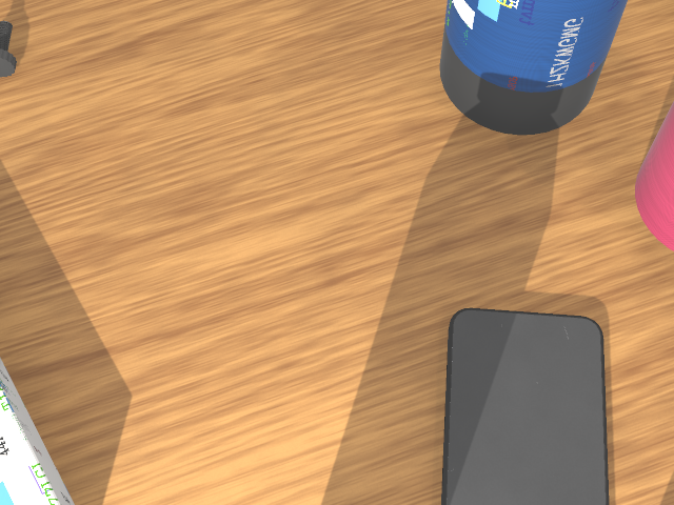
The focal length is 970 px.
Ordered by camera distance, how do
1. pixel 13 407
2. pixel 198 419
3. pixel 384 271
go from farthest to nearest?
pixel 384 271 > pixel 198 419 > pixel 13 407

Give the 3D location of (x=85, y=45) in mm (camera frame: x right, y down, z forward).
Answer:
(-145, -120, 564)

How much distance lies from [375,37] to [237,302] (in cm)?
18.1

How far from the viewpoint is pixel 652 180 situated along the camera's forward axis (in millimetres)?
484

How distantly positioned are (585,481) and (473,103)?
20.5cm

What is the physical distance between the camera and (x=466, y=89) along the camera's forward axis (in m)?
0.52

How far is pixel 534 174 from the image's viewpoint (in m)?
0.52

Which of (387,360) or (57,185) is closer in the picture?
(387,360)

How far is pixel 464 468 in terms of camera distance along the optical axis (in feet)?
1.46

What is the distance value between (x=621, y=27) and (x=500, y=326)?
0.21m

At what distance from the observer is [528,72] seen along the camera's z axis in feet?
1.58

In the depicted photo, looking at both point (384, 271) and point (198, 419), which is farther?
point (384, 271)

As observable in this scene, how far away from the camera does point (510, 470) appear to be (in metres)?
0.44

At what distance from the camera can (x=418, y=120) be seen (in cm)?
53.7

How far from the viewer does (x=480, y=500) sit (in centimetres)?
43.8

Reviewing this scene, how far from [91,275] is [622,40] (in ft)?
1.06

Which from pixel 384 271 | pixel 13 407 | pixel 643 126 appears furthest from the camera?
pixel 643 126

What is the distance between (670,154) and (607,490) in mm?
159

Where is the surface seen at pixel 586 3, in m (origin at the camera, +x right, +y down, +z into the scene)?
(0.112, -0.112, 0.437)

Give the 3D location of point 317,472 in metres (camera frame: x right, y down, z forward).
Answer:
(-0.009, 0.103, 0.453)

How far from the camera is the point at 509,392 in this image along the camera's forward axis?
45.9 centimetres

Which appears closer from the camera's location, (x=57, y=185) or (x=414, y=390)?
(x=414, y=390)

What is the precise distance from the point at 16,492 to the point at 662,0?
44.0 centimetres
